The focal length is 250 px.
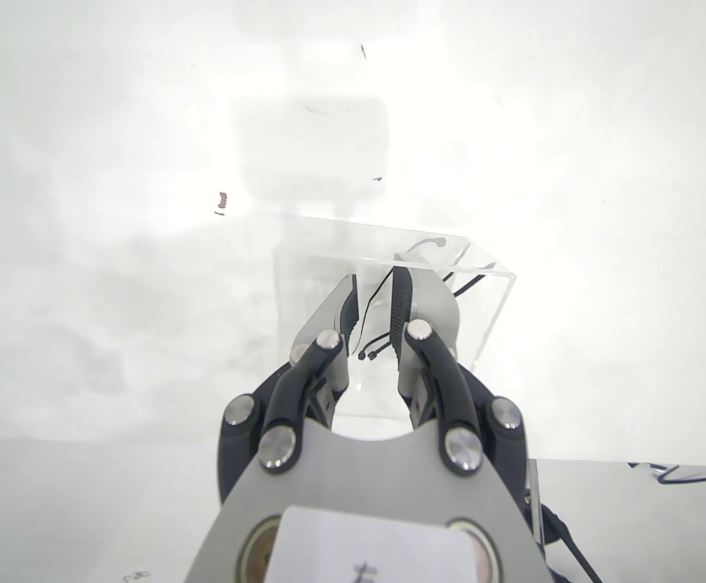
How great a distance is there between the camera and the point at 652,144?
114 millimetres

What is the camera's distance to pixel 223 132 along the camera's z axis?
10.8 centimetres

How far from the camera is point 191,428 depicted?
19.9 centimetres

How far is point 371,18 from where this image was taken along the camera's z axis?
0.09 m

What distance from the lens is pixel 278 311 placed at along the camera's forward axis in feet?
0.50

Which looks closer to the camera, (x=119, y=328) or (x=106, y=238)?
(x=106, y=238)

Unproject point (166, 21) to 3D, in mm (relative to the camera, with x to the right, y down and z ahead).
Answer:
(-78, -94, 92)

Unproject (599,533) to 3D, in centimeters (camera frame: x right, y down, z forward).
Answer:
(145.2, 168.0, 156.6)

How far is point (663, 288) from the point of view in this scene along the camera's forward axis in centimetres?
15.0

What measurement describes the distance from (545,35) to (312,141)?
0.332 ft

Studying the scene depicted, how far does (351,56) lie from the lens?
9.7 centimetres

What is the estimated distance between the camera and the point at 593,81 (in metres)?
0.10

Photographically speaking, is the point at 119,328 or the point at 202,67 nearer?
the point at 202,67

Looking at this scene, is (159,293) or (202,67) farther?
(159,293)

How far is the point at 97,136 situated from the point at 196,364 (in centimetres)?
13.8

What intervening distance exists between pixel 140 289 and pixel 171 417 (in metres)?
0.12

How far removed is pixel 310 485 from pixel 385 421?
0.560 feet

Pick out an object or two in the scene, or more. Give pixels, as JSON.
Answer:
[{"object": "small clear box", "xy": [487, 308]}]
